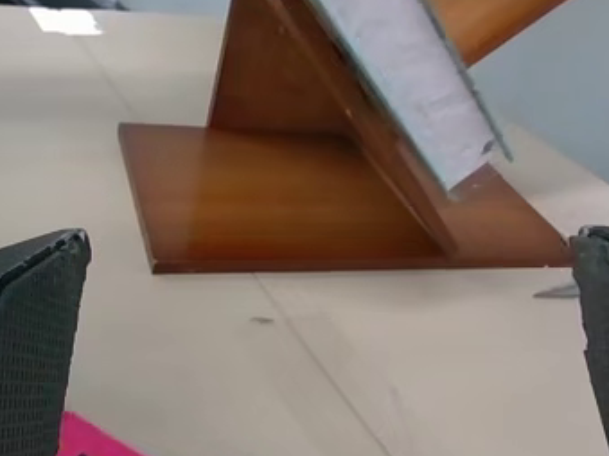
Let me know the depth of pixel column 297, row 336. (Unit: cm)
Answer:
33.9
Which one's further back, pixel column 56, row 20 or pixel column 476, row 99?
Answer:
pixel column 56, row 20
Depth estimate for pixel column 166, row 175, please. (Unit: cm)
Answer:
42.4
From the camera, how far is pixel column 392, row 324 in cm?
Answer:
36.7
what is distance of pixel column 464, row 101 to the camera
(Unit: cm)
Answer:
26.4
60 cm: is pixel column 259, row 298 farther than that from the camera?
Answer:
no
